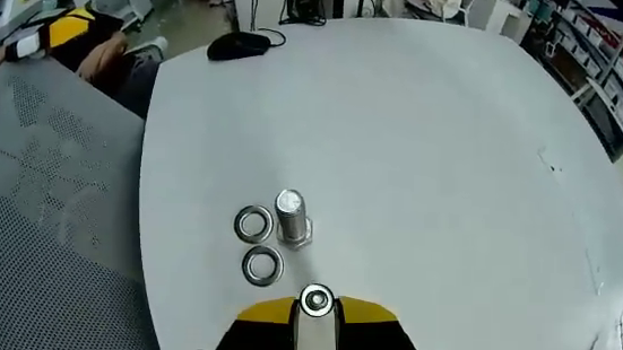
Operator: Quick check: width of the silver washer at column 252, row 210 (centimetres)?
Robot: 3.6 cm
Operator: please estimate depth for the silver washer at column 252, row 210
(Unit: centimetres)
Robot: 21.6 cm
